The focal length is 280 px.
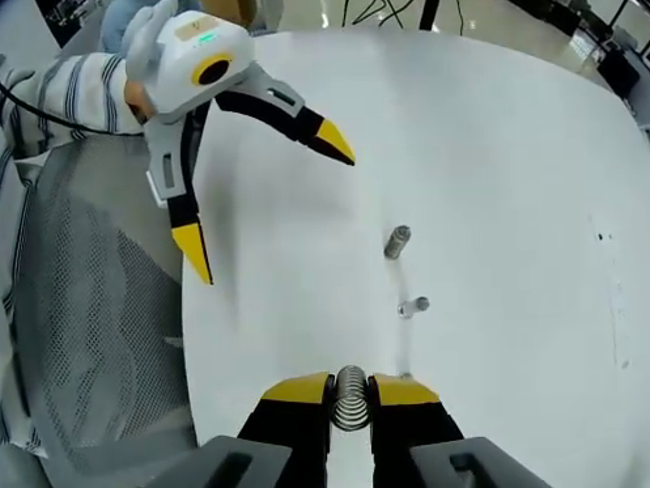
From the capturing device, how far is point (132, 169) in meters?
0.283

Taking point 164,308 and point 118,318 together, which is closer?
point 118,318

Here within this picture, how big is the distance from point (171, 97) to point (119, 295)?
0.220 m

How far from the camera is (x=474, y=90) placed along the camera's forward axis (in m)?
0.362

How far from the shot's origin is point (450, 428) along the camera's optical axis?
0.060m

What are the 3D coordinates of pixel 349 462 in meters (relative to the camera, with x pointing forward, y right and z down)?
(0.209, 0.020, 0.214)

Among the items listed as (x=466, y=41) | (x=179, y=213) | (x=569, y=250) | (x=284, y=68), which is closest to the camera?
(x=179, y=213)

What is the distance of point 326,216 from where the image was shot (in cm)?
29.3

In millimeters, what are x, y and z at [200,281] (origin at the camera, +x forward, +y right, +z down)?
(276, -135, 40)

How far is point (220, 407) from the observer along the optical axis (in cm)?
23.2

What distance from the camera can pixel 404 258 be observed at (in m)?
0.274

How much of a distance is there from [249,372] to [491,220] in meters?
0.315

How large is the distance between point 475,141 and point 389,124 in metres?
0.124

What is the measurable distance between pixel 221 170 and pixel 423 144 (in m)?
0.256

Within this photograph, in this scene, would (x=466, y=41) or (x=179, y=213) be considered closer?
(x=179, y=213)

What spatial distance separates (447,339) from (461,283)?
0.061m

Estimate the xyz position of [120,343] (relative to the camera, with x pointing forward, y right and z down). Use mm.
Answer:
(222, -221, 102)

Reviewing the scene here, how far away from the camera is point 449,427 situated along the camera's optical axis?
6.1 cm

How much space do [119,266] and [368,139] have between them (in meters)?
0.333

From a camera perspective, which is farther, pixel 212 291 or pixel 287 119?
pixel 212 291

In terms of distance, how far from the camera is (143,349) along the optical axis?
0.796 ft

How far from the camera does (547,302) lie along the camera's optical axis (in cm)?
24.7

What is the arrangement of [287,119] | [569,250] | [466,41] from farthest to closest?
[466,41] → [569,250] → [287,119]
